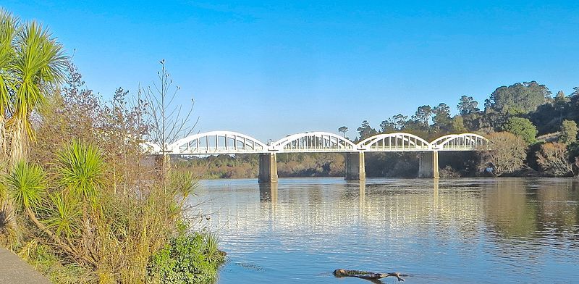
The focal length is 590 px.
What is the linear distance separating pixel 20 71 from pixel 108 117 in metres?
1.96

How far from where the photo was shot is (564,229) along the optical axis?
21.8 metres

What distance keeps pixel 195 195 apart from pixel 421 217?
16756 mm

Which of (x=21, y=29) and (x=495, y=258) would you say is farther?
(x=495, y=258)

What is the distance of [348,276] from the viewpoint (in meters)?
14.2

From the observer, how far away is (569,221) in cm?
2419

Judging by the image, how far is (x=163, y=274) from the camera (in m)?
11.9

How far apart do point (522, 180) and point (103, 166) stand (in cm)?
6844

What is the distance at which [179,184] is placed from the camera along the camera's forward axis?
480 inches

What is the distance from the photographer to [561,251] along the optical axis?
16969 mm

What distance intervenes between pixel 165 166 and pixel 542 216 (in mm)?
20494

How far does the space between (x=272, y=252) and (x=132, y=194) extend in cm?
787

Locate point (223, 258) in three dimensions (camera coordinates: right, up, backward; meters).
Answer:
(-1.86, -3.25, -16.56)

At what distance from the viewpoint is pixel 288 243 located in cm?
2003

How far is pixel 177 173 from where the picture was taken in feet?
41.3

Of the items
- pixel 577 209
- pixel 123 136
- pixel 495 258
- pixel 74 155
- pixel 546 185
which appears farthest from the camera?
pixel 546 185

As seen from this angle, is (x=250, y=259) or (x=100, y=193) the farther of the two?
(x=250, y=259)

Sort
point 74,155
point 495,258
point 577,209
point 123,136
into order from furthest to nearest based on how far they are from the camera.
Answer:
1. point 577,209
2. point 495,258
3. point 123,136
4. point 74,155

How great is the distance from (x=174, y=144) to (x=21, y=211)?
332 centimetres

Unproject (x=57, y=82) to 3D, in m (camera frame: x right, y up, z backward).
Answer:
(-4.90, 1.25, -12.49)

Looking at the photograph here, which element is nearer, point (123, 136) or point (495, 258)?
point (123, 136)

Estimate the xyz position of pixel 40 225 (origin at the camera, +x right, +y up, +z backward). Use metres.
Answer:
(-4.32, -1.45, -10.23)

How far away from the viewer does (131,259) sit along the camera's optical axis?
10.8 m
